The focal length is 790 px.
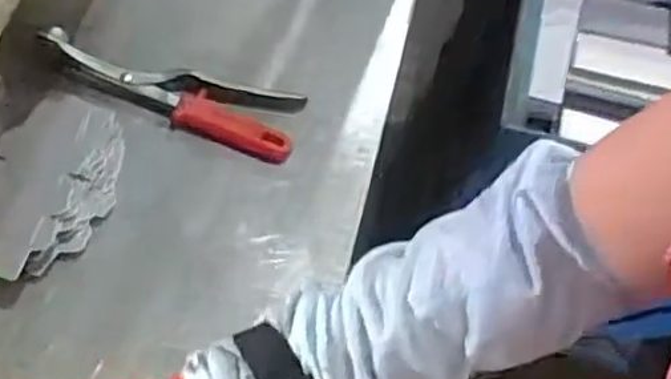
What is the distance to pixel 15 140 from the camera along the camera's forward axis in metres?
0.530

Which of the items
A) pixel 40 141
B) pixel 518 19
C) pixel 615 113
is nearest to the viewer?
pixel 40 141

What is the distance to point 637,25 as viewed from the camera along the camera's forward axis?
5.484ft

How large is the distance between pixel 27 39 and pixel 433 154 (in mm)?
1351

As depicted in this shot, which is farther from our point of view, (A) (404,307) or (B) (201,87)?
(B) (201,87)

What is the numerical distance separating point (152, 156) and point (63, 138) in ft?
0.248

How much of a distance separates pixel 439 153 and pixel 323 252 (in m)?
1.359

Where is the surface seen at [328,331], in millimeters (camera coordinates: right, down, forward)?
(-4, 69, 385)

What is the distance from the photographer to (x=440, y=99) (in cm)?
183.0

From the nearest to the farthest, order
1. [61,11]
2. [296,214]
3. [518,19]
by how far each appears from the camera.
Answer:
[296,214], [61,11], [518,19]

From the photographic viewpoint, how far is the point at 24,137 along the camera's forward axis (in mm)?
530

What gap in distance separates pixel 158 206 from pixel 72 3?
243 mm

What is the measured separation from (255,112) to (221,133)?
3.2 cm

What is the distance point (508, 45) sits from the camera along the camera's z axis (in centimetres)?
179.2

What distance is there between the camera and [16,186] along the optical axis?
51.4cm

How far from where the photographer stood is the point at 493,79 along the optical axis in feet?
6.010

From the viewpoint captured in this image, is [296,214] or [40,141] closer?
[40,141]

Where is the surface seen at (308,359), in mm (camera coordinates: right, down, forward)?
(-13, 81, 376)

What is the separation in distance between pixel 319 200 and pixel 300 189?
0.053 feet

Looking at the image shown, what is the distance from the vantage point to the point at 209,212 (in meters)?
0.582

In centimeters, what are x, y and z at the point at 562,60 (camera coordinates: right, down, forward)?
(41.9, -23.9, 159.8)

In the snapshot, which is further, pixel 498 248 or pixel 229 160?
pixel 229 160

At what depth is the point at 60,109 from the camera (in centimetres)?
54.9
